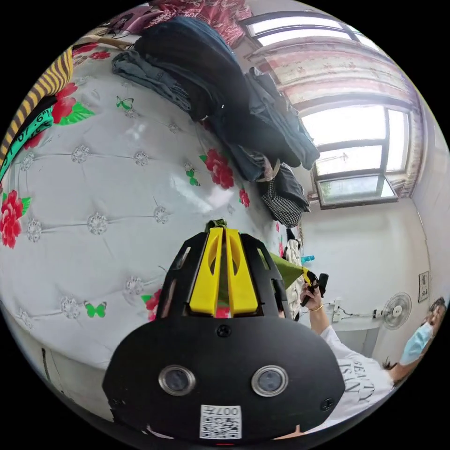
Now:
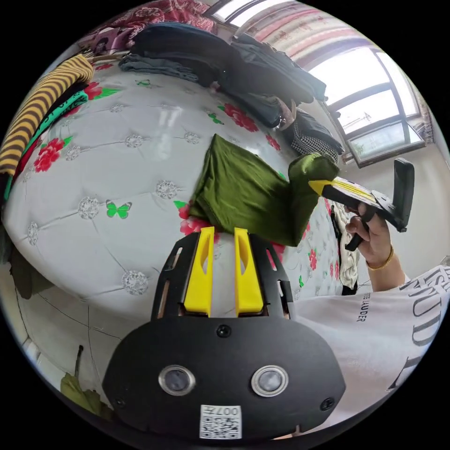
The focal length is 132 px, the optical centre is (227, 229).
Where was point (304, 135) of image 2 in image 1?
[277, 196]
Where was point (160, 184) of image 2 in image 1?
[128, 281]
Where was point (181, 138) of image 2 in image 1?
[149, 216]
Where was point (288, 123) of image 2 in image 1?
[266, 180]
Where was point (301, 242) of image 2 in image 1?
hidden
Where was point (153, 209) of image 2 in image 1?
[125, 305]
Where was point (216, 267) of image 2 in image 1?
hidden
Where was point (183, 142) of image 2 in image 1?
[151, 223]
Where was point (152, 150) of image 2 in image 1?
[118, 237]
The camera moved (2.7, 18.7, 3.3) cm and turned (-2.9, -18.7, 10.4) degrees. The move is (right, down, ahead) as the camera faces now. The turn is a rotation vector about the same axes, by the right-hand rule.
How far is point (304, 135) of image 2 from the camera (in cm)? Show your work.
In image 1: (277, 196)
Lens distortion: too large to triangulate
Depth by eye: about 46.7 cm
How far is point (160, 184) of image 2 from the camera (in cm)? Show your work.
In image 1: (128, 281)
Lens distortion: too large to triangulate
Depth by eye: about 20.8 cm
